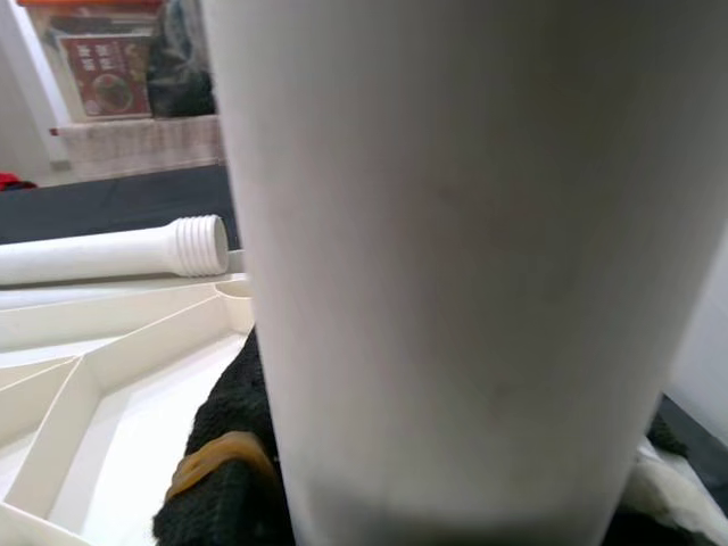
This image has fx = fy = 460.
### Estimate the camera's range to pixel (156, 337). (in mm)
267 mm

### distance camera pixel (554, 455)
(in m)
0.059 m

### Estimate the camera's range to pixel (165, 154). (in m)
1.056 m

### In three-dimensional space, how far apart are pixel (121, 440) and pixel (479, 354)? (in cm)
22.6 cm

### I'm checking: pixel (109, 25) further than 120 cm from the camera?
No

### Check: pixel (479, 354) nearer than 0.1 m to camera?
Yes

